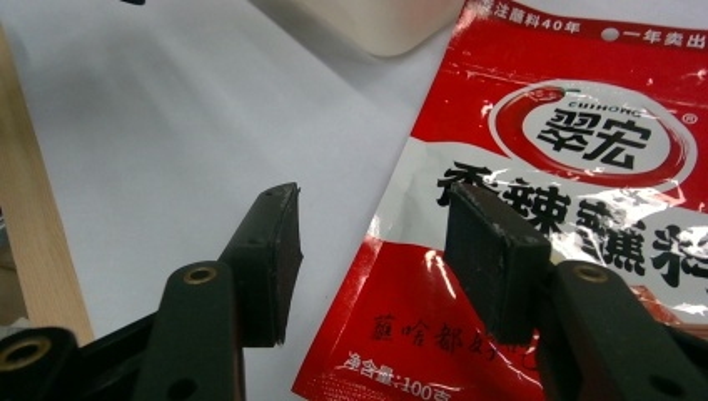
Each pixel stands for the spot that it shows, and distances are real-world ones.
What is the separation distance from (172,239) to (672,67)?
0.266 metres

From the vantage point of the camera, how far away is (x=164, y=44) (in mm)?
276

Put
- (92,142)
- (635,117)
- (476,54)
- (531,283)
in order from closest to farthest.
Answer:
(531,283) → (635,117) → (476,54) → (92,142)

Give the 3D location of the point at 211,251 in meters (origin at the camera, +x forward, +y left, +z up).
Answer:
(0.179, 0.070, -0.025)

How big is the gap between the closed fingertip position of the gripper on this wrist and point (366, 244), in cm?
4.6

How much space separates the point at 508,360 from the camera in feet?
0.385

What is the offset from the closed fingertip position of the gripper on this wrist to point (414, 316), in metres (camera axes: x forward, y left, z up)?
(0.018, -0.013, -0.035)

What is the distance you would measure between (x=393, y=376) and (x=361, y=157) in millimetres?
106

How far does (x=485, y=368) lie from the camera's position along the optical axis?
11.7cm

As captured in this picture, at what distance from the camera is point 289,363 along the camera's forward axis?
0.482ft

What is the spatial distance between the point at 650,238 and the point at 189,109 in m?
0.252

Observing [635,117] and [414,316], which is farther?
[635,117]

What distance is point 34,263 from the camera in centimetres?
19.8

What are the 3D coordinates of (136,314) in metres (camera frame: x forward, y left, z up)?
(0.170, 0.102, -0.054)

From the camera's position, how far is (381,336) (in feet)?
0.423

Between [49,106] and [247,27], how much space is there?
15.9 centimetres

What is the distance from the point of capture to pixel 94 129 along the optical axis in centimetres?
24.4

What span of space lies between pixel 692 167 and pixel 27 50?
1.535 ft

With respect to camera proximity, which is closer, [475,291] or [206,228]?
[475,291]

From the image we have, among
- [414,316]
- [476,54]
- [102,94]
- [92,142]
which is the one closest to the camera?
[414,316]

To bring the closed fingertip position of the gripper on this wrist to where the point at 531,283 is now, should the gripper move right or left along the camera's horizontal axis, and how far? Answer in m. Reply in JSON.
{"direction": "right", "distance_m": 0.028}

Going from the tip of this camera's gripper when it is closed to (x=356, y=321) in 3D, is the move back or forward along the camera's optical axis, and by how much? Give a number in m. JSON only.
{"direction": "forward", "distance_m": 0.022}

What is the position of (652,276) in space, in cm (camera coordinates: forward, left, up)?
(13.5, -11.2, -2.9)

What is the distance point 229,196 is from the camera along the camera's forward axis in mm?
193

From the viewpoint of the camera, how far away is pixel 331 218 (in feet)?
0.574

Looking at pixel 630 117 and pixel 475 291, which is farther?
pixel 630 117

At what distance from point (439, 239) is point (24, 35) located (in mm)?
411
